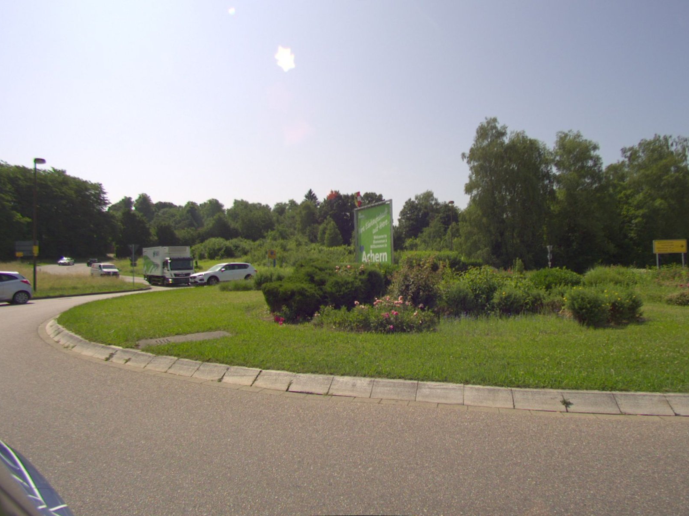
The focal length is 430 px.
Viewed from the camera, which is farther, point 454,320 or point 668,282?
point 668,282

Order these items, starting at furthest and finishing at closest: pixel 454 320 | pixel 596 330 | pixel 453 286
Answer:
1. pixel 453 286
2. pixel 454 320
3. pixel 596 330

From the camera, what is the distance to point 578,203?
50464 mm

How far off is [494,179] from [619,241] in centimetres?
2313

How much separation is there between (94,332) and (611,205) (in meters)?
58.2

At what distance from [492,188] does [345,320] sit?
147 feet

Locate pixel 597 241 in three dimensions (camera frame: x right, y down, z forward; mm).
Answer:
(31730, -1941, 52383)

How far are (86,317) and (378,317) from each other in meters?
7.76

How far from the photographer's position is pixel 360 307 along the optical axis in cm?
939

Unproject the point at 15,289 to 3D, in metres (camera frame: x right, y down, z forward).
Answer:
(-14.60, 1.35, 19.79)

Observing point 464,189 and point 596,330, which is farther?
point 464,189

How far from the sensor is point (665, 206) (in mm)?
58184

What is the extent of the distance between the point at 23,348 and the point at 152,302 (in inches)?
294

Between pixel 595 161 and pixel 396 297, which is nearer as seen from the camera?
pixel 396 297

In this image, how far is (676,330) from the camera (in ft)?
24.3

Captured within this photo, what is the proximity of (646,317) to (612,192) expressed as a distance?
201 ft

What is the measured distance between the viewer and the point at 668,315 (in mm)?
9208

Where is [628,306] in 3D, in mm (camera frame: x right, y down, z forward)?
(5662, 937, 8302)

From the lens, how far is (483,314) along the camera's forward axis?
9.30 m

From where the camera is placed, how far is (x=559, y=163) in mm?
52694

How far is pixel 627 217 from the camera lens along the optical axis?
6014cm

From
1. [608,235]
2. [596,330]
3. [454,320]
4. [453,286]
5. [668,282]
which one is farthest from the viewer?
[608,235]

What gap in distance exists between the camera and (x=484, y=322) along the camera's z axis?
862 cm
